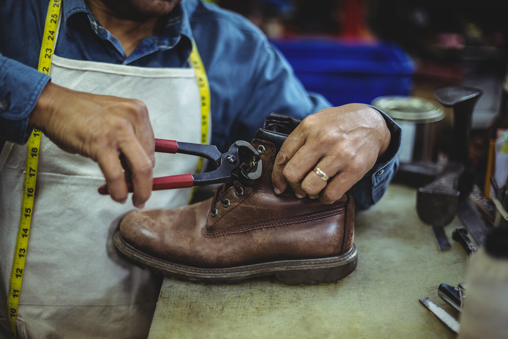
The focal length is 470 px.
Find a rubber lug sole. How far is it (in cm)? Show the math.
Pixel: (247, 271)
Edge pixels: (117, 249), (350, 271)
Size in the image = sqrt((350 - 117)^2 + (271 - 249)^2) = 234 px
True size: about 28.9 cm
Distance = focal length * true size / size in the image = 470 * 28.9 / 234 = 58.0 cm
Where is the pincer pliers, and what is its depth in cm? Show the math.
Pixel: (223, 163)
Edge pixels: (98, 189), (260, 161)
Size in the image = sqrt((260 - 98)^2 + (189 - 161)^2) = 164 px
True size: about 19.2 cm
Distance = focal length * true size / size in the image = 470 * 19.2 / 164 = 55.0 cm
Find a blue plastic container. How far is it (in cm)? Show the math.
Pixel: (349, 69)
Edge pixels: (271, 41), (410, 78)
Size in the image = sqrt((410 - 271)^2 + (78 - 41)^2) = 144 px
True size: about 34.3 cm
Distance = focal length * true size / size in the image = 470 * 34.3 / 144 = 112.0 cm
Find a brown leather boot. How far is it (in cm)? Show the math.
Pixel: (246, 233)
Edge pixels: (113, 237), (353, 229)
Size in the image = sqrt((353 - 113)^2 + (237 - 229)^2) = 240 px
True size: about 29.6 cm
Distance = focal length * true size / size in the image = 470 * 29.6 / 240 = 58.0 cm
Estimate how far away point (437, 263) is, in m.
0.613
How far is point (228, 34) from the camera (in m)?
0.762
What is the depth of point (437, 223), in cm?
67.8
